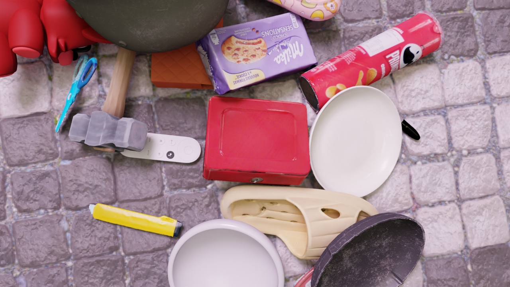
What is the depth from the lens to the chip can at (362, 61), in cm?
60.4
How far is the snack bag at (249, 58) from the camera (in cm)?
57.5
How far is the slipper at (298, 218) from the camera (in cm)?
56.4
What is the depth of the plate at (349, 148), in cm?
59.4
